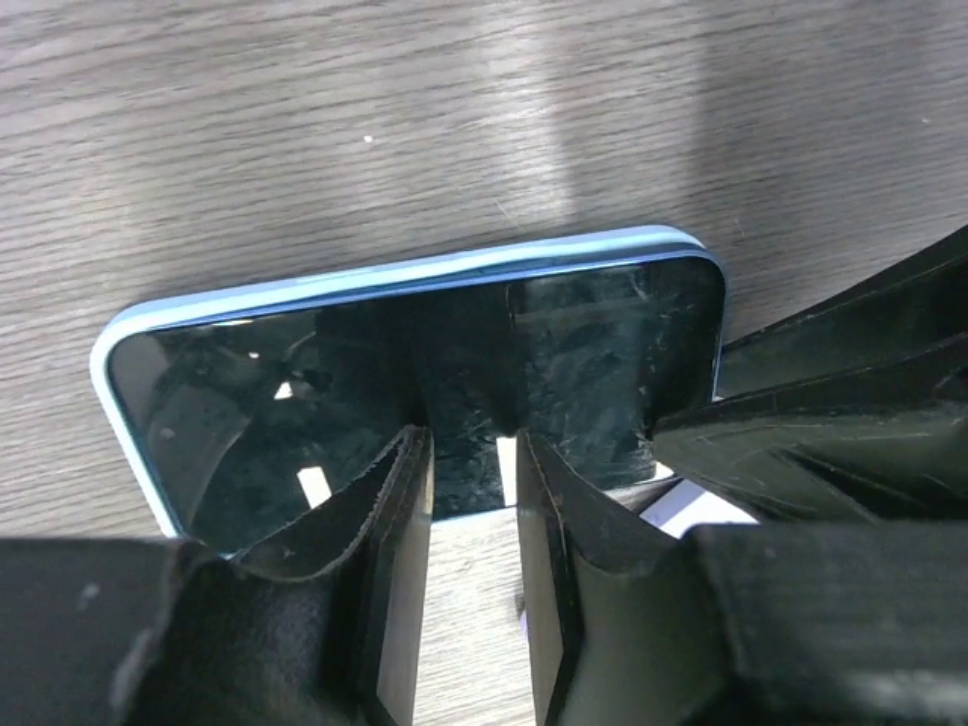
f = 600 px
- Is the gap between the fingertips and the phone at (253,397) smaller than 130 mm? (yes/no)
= yes
